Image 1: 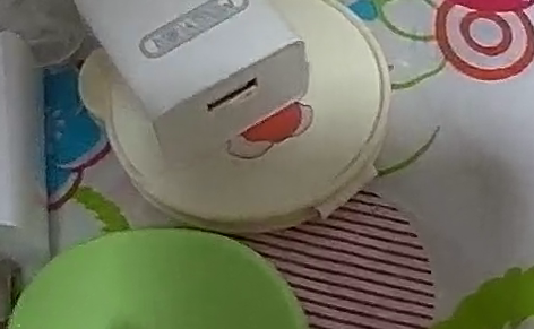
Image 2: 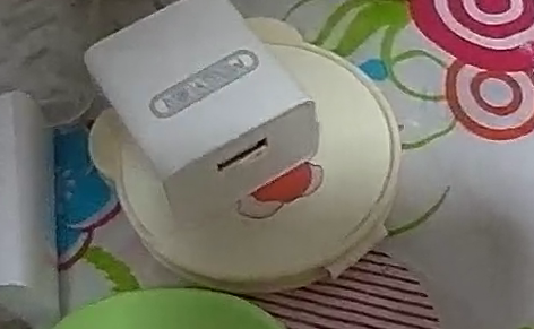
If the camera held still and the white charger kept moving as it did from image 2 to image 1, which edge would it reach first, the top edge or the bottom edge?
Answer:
The top edge
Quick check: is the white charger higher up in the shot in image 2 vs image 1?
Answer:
No
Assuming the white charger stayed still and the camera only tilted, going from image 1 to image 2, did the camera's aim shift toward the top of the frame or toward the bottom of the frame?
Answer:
Toward the top of the frame
